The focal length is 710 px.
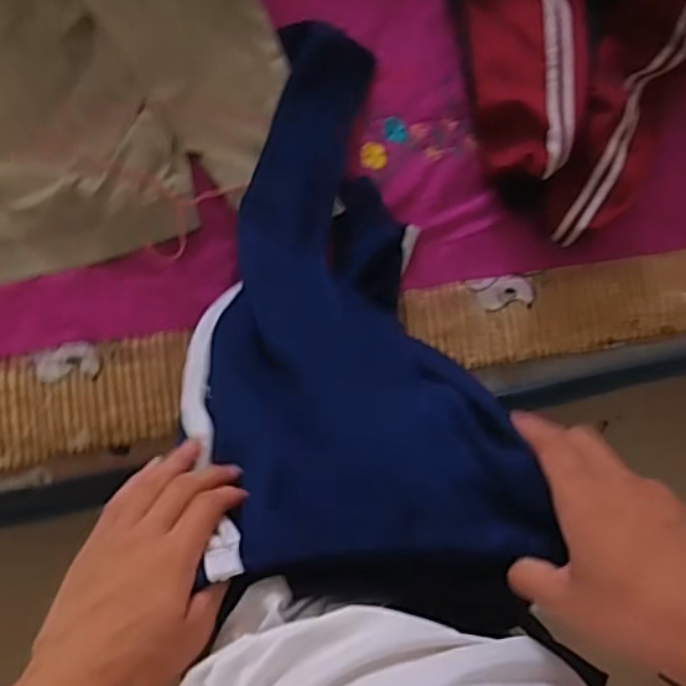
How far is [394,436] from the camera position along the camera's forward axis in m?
0.502

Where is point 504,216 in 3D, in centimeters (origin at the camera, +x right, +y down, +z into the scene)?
(22.9, -18.0, 100.5)

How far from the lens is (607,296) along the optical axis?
103.6cm

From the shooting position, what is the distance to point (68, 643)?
402 mm

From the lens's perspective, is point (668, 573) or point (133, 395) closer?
point (668, 573)

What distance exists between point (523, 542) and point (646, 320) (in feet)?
2.457

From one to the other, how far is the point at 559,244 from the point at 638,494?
0.686m

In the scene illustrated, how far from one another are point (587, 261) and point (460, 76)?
323mm

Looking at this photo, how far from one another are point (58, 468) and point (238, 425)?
483mm

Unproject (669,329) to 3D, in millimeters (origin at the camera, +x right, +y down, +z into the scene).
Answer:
(491, -20, 1069)

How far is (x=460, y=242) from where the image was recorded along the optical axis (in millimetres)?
1005

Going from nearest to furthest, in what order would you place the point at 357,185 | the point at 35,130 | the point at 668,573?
the point at 668,573 → the point at 35,130 → the point at 357,185

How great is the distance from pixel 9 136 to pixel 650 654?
0.878 meters

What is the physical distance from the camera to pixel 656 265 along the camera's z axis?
1.038 meters

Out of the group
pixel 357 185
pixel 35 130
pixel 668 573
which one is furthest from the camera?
pixel 357 185

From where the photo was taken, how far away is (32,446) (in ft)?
2.964

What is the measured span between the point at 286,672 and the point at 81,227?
67.4 centimetres

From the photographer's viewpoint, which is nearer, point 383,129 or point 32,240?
point 32,240

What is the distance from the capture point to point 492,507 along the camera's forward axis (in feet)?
1.393

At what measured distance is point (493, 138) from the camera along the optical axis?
98.6cm

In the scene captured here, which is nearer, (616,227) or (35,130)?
(35,130)

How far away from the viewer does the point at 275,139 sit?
35.77 inches

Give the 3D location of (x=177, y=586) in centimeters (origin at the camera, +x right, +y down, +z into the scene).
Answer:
(-9.7, 14.2, 41.5)
